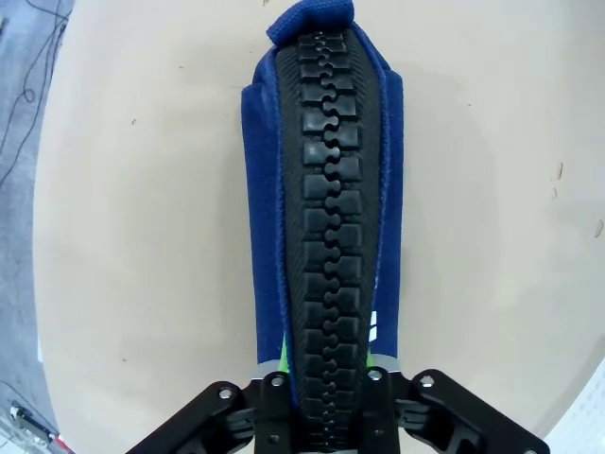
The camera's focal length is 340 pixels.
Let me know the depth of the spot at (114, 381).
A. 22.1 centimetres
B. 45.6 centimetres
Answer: A
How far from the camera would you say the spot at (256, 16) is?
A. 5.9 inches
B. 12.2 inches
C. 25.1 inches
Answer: A
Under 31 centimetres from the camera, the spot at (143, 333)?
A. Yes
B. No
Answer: A
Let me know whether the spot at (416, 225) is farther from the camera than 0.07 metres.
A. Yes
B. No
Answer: A
